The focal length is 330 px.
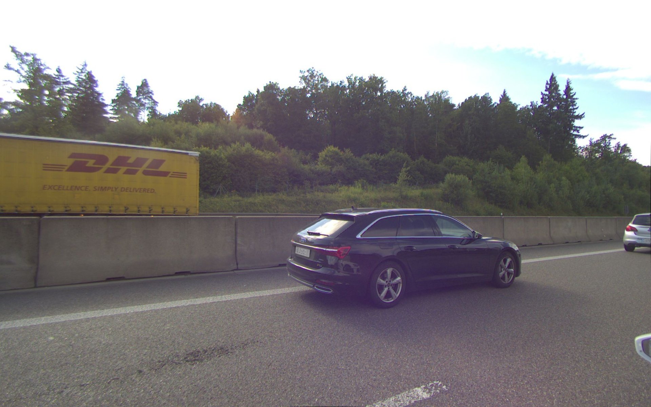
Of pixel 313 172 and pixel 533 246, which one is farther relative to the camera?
pixel 313 172

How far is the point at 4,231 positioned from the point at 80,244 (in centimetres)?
108

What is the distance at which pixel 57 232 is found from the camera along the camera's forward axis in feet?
19.8

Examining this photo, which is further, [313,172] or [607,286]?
[313,172]

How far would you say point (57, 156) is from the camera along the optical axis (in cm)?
1427

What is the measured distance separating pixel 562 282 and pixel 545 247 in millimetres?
6756

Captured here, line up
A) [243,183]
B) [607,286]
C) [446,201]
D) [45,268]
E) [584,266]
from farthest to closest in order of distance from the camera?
[446,201] → [243,183] → [584,266] → [607,286] → [45,268]

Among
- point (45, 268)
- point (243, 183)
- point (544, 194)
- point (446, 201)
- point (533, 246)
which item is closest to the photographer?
point (45, 268)

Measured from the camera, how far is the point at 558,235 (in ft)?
50.2

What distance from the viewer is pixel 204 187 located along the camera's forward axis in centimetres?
1748

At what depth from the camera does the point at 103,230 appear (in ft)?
21.1

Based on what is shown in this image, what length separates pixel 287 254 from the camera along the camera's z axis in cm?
504

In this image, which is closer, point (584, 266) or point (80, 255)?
point (80, 255)

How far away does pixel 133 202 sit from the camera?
623 inches

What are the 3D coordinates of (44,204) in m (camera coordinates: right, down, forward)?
(-11.94, -0.07, 14.09)

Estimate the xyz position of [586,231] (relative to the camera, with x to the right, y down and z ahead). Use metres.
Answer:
(13.06, 1.26, 16.88)

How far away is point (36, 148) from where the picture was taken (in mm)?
13930

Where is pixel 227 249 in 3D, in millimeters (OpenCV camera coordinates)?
(-2296, 962, 7630)

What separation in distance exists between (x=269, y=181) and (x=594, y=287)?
35617mm

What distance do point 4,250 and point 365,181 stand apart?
4164 centimetres

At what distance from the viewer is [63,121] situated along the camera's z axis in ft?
171

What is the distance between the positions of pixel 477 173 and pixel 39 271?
63783 millimetres

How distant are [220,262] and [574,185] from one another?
77.8 m
